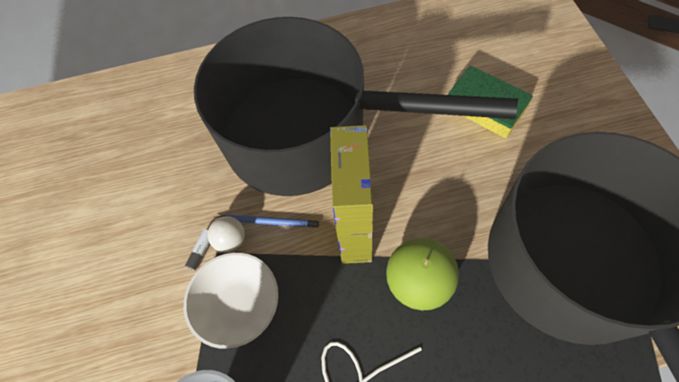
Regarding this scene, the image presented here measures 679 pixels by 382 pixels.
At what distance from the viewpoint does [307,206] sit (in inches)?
23.01

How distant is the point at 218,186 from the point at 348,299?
0.229 m

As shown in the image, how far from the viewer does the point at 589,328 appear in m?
0.425

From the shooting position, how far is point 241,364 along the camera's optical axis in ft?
1.649

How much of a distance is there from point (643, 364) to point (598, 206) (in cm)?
18.1

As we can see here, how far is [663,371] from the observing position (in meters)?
1.327

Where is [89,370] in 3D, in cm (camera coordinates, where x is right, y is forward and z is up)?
(-27.9, 51.0, -20.0)

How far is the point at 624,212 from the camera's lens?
0.551 meters

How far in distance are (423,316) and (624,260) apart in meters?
0.242

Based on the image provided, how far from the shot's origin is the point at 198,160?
62.5 centimetres

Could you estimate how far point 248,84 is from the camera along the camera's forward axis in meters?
0.648

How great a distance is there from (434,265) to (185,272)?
0.299m

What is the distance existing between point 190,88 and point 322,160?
0.278 m

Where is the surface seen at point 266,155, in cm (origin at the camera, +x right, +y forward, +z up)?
(-7.9, 49.5, 3.8)

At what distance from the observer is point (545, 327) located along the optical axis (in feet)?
1.585

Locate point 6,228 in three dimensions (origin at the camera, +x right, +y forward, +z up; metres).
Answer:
(-0.434, 0.595, -0.049)

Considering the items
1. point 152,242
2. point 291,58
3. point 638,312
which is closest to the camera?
point 638,312

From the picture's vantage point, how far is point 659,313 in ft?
1.565

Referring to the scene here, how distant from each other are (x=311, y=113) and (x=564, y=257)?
372mm

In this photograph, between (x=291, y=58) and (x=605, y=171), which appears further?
(x=291, y=58)

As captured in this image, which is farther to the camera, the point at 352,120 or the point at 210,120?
the point at 210,120

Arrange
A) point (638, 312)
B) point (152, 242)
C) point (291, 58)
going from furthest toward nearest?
point (291, 58) > point (152, 242) > point (638, 312)
